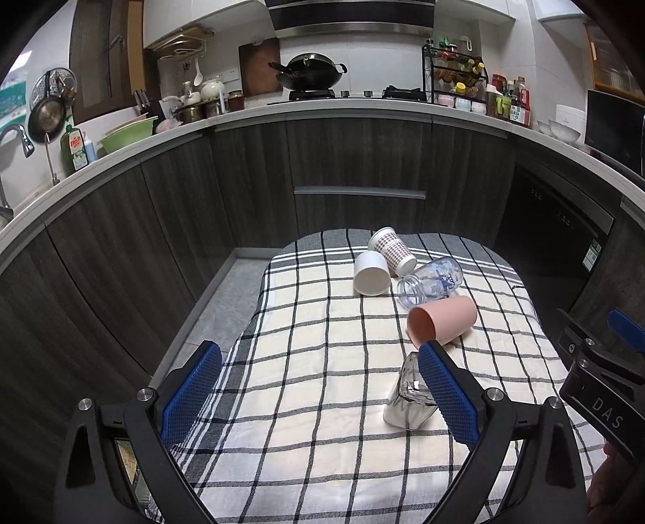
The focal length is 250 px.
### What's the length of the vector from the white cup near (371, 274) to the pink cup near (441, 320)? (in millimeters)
about 153 mm

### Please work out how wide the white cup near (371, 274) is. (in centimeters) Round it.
about 6 cm

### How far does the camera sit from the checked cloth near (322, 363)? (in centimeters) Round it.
about 36 cm

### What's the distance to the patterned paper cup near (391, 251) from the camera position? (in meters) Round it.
about 0.48 m

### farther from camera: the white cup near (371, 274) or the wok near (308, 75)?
the wok

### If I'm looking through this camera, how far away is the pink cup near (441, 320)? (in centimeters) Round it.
about 32 cm

